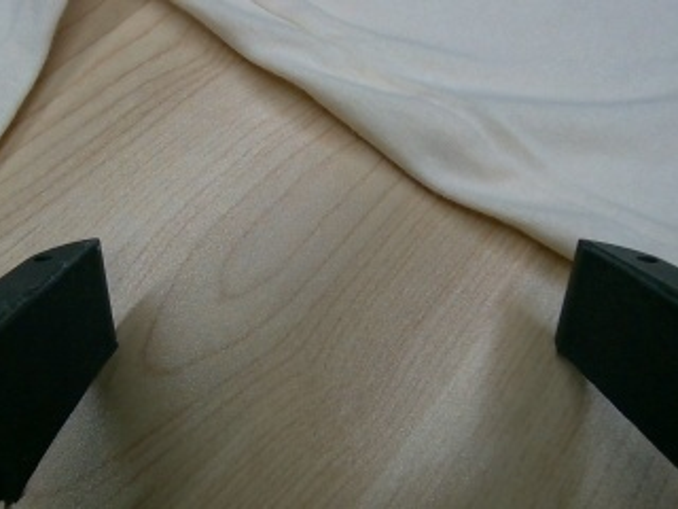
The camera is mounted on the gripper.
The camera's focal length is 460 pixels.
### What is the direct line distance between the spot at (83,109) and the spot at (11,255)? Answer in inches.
1.7 inches

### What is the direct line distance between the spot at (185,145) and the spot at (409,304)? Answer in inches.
2.6 inches

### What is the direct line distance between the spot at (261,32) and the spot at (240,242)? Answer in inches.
2.6 inches

